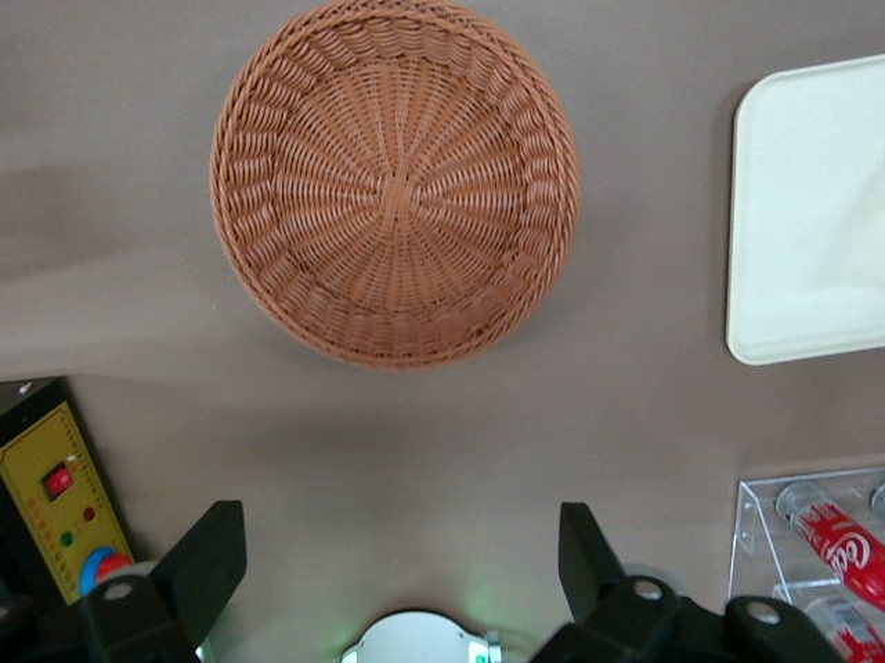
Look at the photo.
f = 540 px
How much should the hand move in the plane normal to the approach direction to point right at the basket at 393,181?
3.1 centimetres left; 13.6 centimetres up
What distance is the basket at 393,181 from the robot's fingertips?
35.2 centimetres
